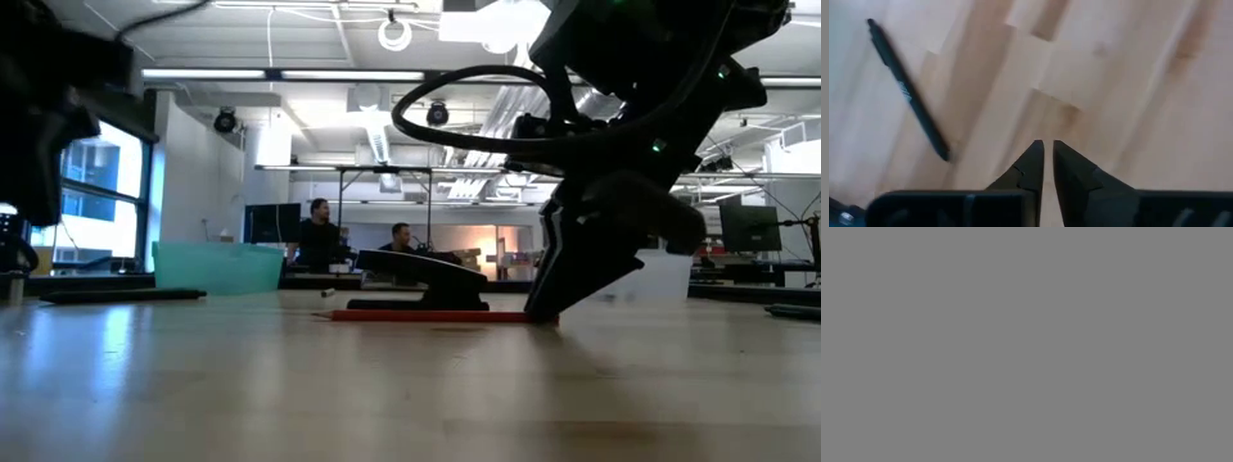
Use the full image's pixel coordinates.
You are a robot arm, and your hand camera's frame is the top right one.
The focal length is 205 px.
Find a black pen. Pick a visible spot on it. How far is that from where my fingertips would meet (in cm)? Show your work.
Where the fingertips would meet: at (1051, 151), depth: about 11.0 cm
Black pen: at (908, 94), depth: about 18.5 cm
Ahead = object depth - fingertip depth = 18.5 - 11.0 = 7.5 cm
Right of the fingertips: about -12.3 cm
Down from the fingertips: about -3.8 cm
Total distance = sqrt(ahead^2 + right^2 + down^2) = sqrt(7.5^2 + (-12.3)^2 + (-3.8)^2) = 14.9 cm
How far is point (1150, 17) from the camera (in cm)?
16.0
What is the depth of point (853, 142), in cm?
19.6
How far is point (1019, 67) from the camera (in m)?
0.174
